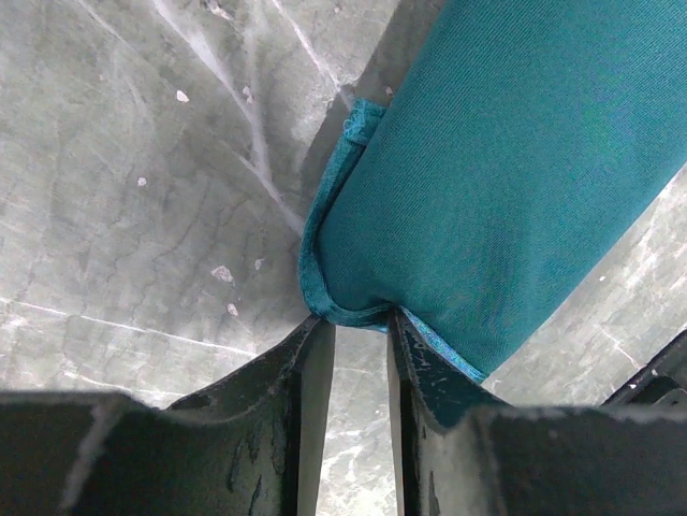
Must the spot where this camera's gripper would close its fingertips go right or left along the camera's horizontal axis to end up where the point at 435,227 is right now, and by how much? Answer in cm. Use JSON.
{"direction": "right", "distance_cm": 1.9}

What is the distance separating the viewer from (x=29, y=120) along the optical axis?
0.10 m

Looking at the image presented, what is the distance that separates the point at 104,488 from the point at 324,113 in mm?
100

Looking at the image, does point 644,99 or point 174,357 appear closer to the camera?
point 644,99

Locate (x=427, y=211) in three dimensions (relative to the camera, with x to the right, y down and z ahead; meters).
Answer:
(0.022, -0.012, 0.120)

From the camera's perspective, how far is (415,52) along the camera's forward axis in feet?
0.38

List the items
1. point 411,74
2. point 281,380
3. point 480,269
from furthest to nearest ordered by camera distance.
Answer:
point 480,269
point 411,74
point 281,380

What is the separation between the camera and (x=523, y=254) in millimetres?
132

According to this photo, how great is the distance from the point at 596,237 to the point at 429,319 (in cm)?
5.7

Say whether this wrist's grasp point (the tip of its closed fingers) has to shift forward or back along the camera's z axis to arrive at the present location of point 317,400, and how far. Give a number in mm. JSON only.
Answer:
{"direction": "back", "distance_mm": 34}

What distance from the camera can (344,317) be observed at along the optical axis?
13.7 centimetres

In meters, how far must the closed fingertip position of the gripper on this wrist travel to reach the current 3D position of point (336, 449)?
0.07

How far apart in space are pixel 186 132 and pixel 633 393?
0.25m

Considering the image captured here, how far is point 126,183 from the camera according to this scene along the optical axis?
11.5 cm

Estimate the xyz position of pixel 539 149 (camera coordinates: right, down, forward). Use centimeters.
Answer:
(5.1, -2.8, 11.7)

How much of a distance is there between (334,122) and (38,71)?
2.50 inches

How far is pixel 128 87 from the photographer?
0.342 feet

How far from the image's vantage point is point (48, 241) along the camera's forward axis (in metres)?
0.12

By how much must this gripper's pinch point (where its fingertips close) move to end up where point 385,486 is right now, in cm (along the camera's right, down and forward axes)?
(1.5, 9.0, 6.9)

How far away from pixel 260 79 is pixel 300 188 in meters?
0.03

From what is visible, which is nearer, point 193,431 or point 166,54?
point 193,431

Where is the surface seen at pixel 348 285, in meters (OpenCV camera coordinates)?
(0.002, 0.008, 0.130)

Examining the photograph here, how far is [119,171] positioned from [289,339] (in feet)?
0.18

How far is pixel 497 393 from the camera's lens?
203 millimetres

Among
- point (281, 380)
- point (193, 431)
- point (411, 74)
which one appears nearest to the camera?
point (193, 431)

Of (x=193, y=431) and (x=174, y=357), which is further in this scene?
(x=174, y=357)

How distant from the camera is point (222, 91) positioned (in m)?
0.11
